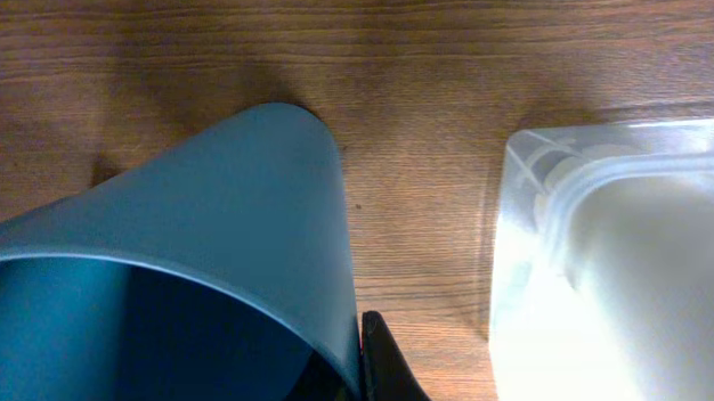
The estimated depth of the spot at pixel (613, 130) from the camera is 20 centimeters.
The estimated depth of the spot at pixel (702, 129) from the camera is 19 centimeters.
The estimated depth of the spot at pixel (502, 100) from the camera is 20 centimeters.
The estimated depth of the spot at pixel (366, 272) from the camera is 25 centimeters.
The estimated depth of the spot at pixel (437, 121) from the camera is 21 centimeters.
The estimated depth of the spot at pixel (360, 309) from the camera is 26 centimeters.
